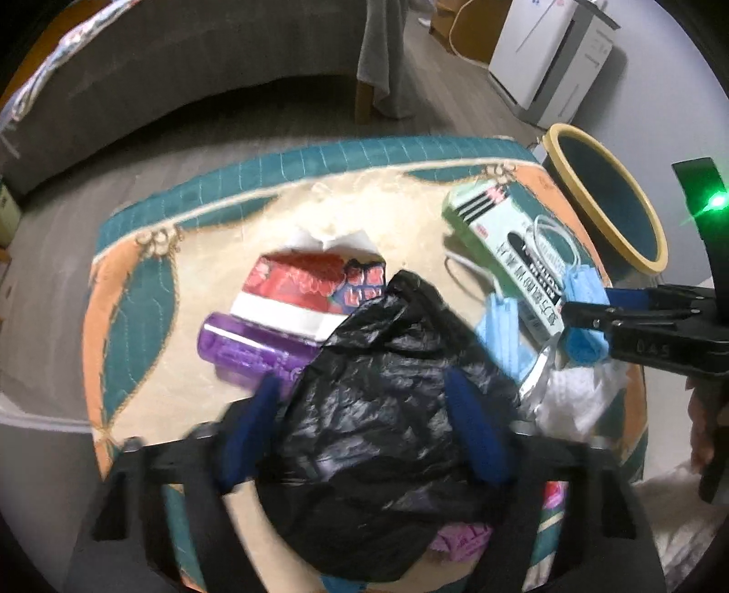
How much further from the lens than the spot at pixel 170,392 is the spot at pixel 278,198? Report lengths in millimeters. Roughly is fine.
55 mm behind.

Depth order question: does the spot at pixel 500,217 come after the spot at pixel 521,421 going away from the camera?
yes

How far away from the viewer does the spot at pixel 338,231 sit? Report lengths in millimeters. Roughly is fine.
Somewhere near 207 mm.

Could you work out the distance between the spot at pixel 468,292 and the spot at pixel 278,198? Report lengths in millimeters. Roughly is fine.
Looks like 166 mm.

